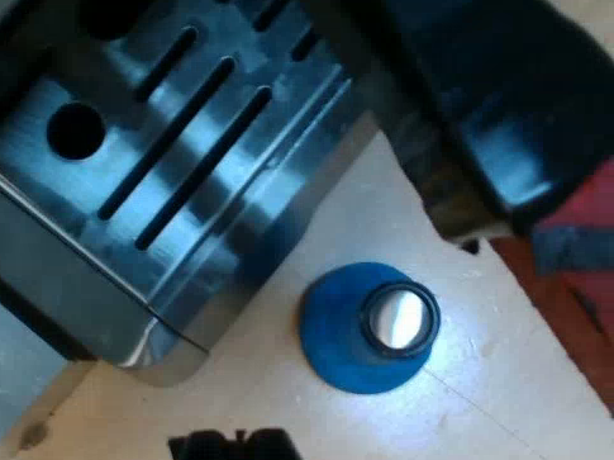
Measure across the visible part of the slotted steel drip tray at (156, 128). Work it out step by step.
Physical size ≈ 12.1 cm
Edge pixels: (9, 24), (284, 255)
Apparent size = sqrt((284 - 9)^2 + (255 - 24)^2) = 359 px
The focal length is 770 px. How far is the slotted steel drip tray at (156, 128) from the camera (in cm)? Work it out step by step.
Depth = focal length * physical size / apparent size = 770 * 12.1 / 359 = 26.0 cm
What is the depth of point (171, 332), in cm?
24.9
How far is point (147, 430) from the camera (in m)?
0.301
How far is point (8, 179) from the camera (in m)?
0.249
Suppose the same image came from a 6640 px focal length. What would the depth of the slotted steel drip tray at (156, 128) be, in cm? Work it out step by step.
Depth = focal length * physical size / apparent size = 6640 * 12.1 / 359 = 223.8 cm
